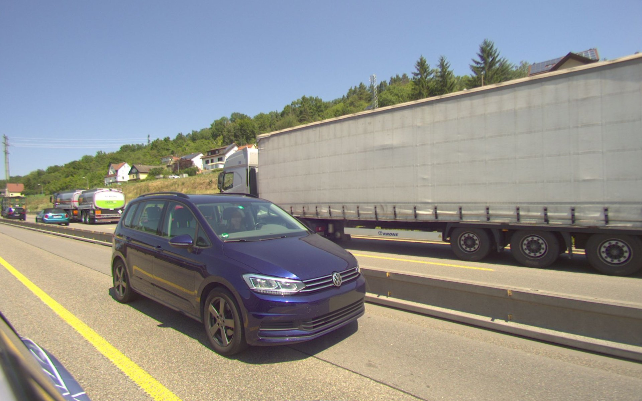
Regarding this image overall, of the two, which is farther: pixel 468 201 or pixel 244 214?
pixel 468 201

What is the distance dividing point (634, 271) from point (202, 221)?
7921mm

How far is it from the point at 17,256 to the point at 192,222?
8.53m

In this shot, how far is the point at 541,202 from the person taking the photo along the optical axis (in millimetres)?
6923

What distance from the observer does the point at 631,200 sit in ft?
19.8

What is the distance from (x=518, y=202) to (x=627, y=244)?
6.23 feet

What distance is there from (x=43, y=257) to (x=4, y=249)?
3919 millimetres

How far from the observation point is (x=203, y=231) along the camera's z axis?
5727 millimetres

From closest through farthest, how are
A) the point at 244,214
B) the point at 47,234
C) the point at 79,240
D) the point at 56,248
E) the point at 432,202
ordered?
the point at 244,214 → the point at 432,202 → the point at 56,248 → the point at 79,240 → the point at 47,234

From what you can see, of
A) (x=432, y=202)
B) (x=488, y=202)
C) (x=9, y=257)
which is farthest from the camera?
(x=9, y=257)

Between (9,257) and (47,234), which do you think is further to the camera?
(47,234)

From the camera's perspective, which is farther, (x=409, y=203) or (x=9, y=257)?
(x=9, y=257)

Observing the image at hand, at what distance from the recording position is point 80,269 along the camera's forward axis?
7915mm

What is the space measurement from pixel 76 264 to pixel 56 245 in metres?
6.07

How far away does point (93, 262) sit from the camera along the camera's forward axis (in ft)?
29.4

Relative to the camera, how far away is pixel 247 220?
5333 mm

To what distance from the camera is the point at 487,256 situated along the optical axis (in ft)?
26.2

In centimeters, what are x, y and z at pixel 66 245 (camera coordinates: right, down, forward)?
(-981, 177, 1311)

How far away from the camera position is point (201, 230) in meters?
5.69

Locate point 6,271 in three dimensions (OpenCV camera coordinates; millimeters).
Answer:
(-7228, 1646, 7792)

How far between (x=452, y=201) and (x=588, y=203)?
8.40ft

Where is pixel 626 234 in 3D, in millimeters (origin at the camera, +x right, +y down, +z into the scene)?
(5780, 642, 6220)

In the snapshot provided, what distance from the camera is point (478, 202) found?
25.3 feet
